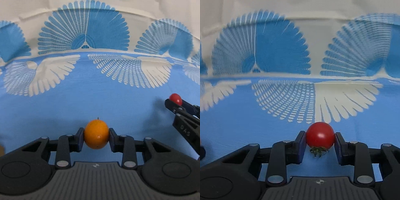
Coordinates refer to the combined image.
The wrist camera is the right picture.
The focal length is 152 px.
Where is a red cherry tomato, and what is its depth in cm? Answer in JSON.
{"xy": [320, 135], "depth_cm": 13.1}
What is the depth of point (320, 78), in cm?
32.9
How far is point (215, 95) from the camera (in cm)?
29.1
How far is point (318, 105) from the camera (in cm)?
25.4
